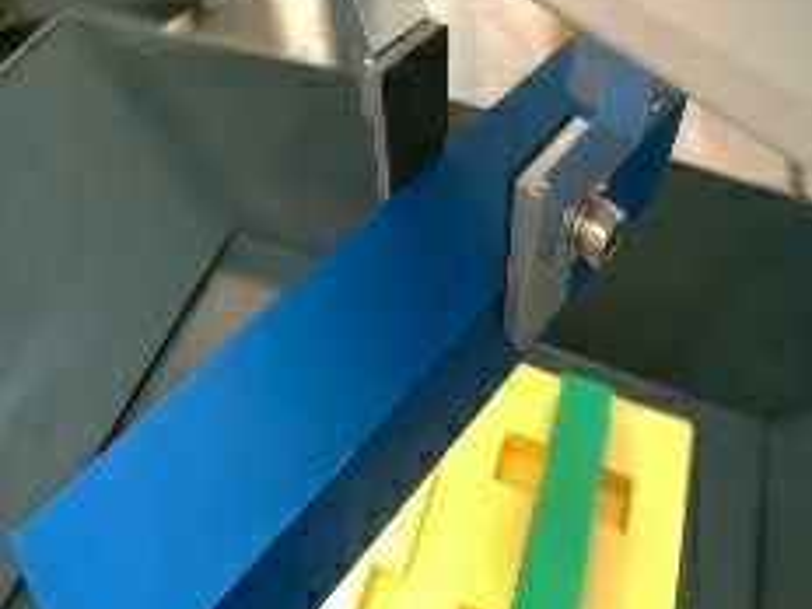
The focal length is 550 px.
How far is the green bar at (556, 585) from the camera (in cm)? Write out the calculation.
True span ≈ 3.7 cm
Edges: (518, 579), (580, 590)
Span in pixels = √((580 − 518)² + (590 − 579)²) = 63 px
Depth = focal length × true span / span in pixels = 550 × 3.7 / 63 = 32.3 cm
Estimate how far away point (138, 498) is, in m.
0.118
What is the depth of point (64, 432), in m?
0.457
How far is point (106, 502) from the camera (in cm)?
11.7
